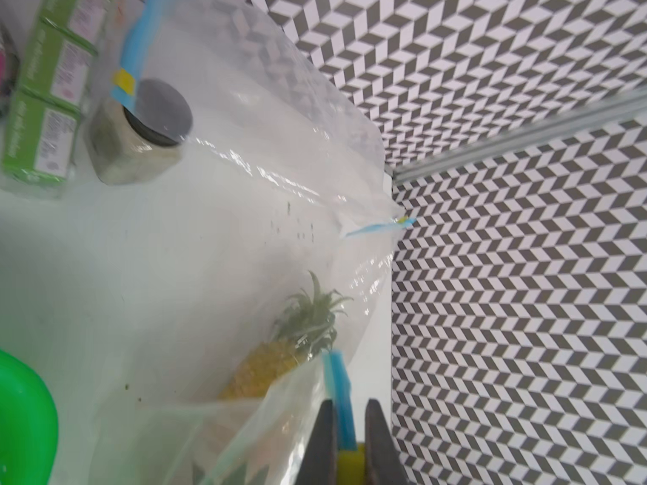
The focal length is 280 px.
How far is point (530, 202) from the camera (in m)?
0.558
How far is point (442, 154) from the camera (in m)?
0.653
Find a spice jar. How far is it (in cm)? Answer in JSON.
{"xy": [134, 147], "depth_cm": 21.7}
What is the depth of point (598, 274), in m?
0.482
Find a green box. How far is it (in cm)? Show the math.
Position in the image: (58, 60)
Opposite edges: (45, 99), (68, 38)
Size in pixels = √((68 - 45)² + (99 - 38)²) = 65 px
Real size ≈ 4.8 cm
Distance from the camera = focal length × real size / size in pixels = 280 × 4.8 / 65 = 20.7 cm
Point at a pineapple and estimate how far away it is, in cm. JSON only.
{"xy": [284, 351], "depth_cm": 32.4}
